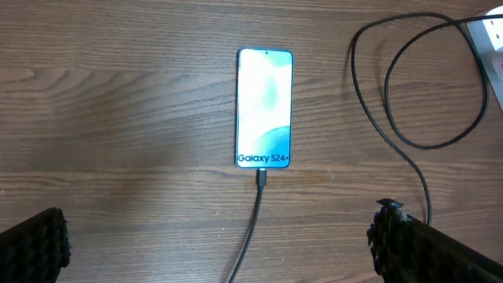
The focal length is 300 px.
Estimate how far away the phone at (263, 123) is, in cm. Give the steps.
True span ~ 15.7 cm
Edge pixels: (262, 167), (265, 48)
Span in pixels = sqrt((265 - 262)**2 + (167 - 48)**2) = 119 px
Distance = focal length * true span / span in pixels = 300 * 15.7 / 119 = 39.6 cm
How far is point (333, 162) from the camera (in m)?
0.423
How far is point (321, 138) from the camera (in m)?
0.420
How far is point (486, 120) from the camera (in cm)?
46.8
